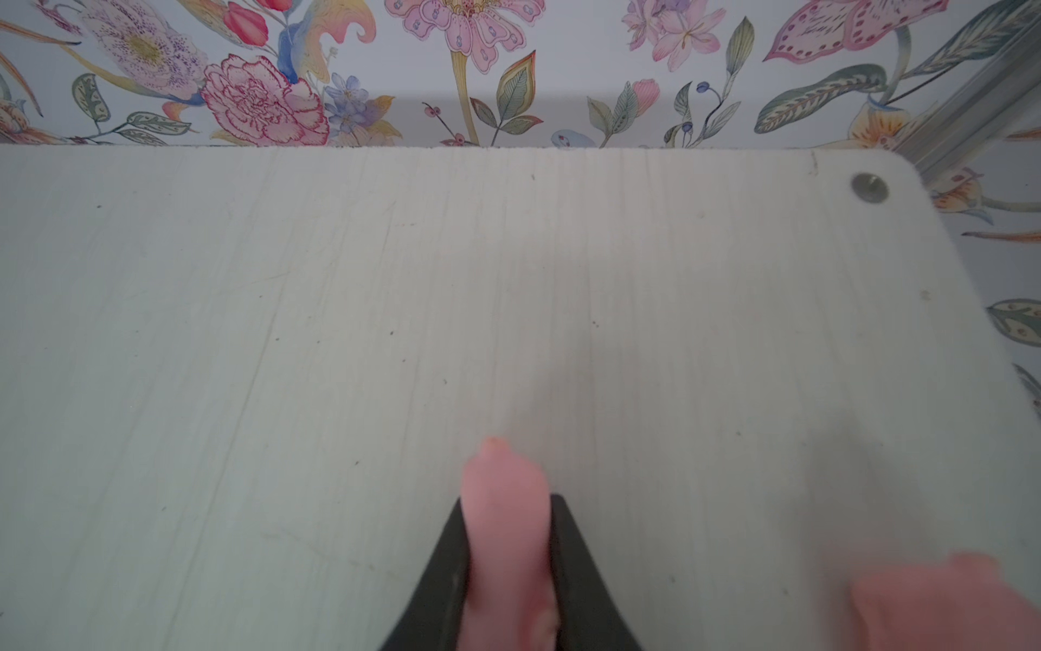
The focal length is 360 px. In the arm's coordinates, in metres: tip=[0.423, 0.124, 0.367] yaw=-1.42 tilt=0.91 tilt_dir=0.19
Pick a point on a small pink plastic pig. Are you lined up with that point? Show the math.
Small pink plastic pig: pixel (504, 557)
Where the gripper would land, going straight down: (503, 515)
Gap right in the picture ~ 0.001 m
Gap up in the picture ~ -0.006 m
Picture right, in the arm's axes = (cos(yaw), sin(yaw)) = (cos(-1.42), sin(-1.42)) = (0.150, -0.989)
Picture up, in the arm's axes = (-sin(yaw), cos(yaw)) = (0.989, 0.150)
Move = gap right * picture right + gap up * picture up = 0.001 * (0.150, -0.989) + (-0.006) * (0.989, 0.150) = (-0.006, -0.002) m
Goal = tip + move = (0.423, 0.124) + (-0.006, -0.002) = (0.417, 0.122) m
Distance to move = sqrt((-0.006)**2 + (-0.002)**2) = 0.006 m
Lined up (within 0.02 m)? 0.006 < 0.02, so yes
